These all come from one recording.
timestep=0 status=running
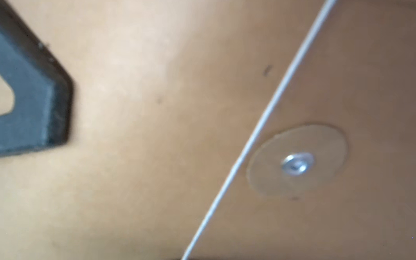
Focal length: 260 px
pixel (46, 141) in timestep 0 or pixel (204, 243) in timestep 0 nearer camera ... pixel (46, 141) in timestep 0
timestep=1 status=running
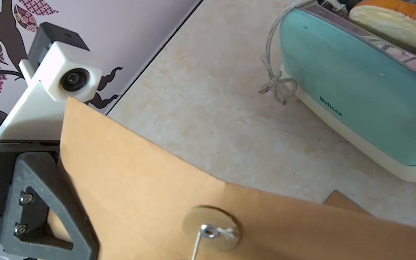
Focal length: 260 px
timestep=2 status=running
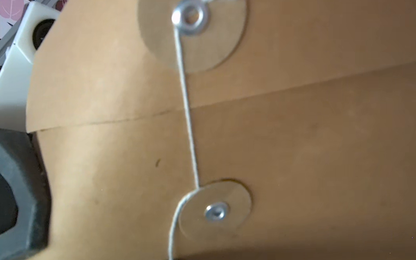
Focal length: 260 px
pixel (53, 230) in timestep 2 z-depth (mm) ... 86
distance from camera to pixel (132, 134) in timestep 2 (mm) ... 71
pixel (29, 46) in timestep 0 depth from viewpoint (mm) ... 61
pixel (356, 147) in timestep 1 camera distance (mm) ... 472
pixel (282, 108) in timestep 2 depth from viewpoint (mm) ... 68
